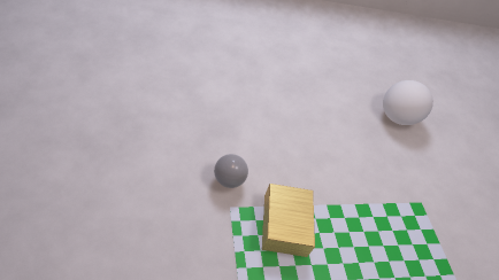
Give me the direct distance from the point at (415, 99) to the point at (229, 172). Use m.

0.291 meters.

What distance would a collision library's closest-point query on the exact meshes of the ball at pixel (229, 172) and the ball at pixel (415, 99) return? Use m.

0.240 meters.

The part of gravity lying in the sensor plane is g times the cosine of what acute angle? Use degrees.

51°.

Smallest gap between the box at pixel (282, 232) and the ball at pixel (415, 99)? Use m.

0.197 meters.

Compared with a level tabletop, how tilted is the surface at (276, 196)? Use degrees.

0°.

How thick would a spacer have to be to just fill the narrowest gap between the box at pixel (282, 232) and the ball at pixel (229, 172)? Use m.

0.028 meters.

